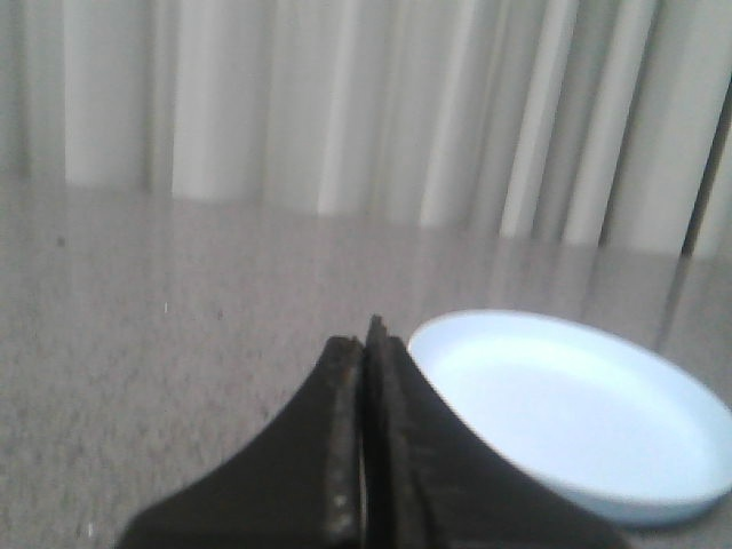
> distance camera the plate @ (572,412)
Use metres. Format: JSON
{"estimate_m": 0.34}
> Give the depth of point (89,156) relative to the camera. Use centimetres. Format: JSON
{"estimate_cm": 69}
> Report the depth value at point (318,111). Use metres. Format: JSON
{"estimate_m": 0.69}
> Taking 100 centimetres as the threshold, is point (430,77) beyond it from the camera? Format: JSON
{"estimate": false}
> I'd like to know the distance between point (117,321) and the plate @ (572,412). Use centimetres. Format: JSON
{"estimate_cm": 29}
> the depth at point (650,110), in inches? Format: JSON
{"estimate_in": 28}
